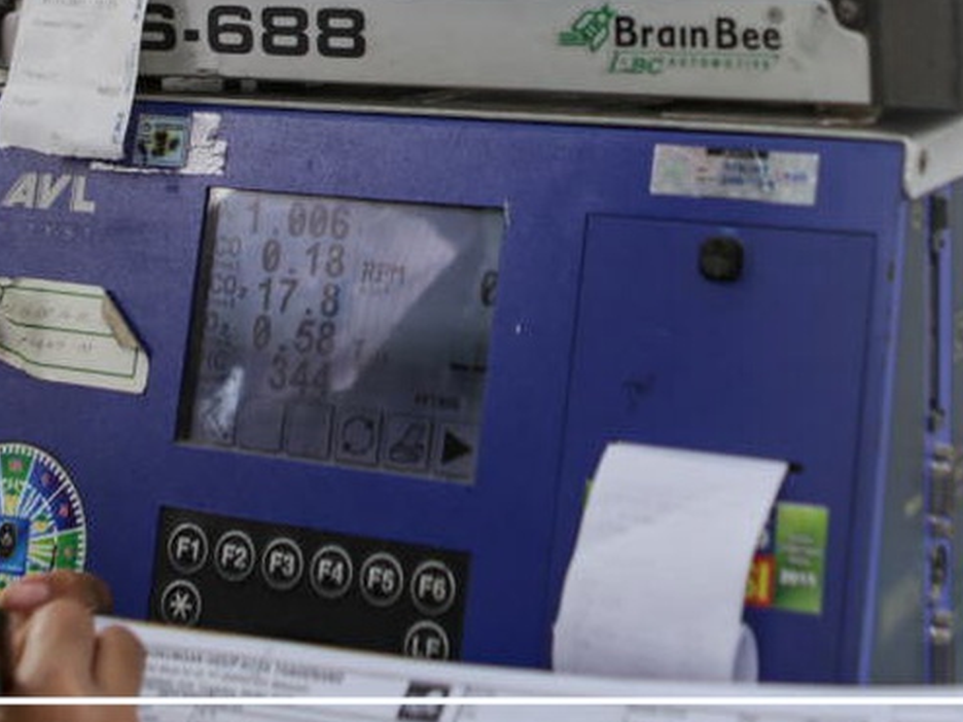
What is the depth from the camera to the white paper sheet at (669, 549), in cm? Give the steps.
Edges: (682, 449), (646, 680)
Actual size across the view ≈ 12.4 cm
Size in the image = √((682 − 646)² + (680 − 449)²) = 234 px
Focal length ≈ 2530 px
Distance = focal length × actual size / size in the image = 2530 × 12.4 / 234 = 134.1 cm
